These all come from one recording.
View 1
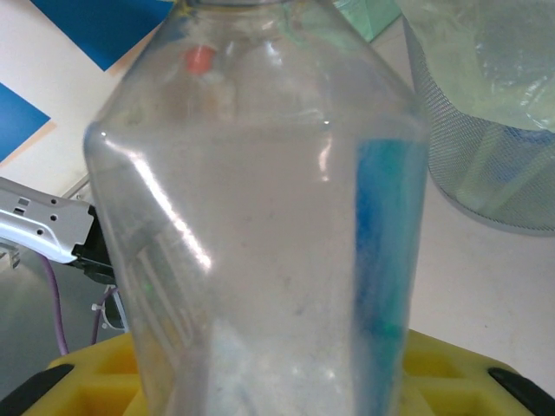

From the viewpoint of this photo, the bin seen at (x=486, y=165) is 10.6in away.
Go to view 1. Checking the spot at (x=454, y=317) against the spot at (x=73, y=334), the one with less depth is the spot at (x=454, y=317).
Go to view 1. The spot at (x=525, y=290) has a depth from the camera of 12.6in.
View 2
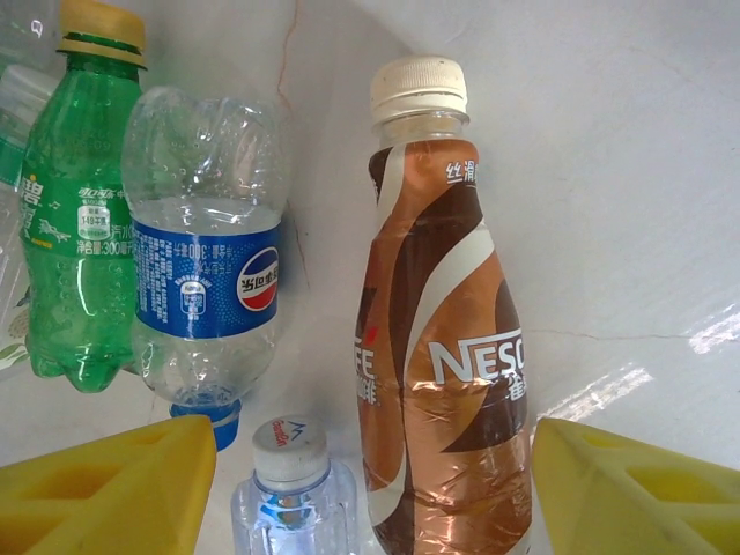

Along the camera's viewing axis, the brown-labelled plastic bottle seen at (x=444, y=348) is 4.8in out.
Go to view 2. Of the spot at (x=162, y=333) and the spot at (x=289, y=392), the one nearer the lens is the spot at (x=162, y=333).
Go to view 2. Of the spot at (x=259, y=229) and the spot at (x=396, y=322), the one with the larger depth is the spot at (x=259, y=229).
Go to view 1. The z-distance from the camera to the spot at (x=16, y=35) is 19.1in.
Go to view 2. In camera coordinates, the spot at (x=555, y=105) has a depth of 6.1in.
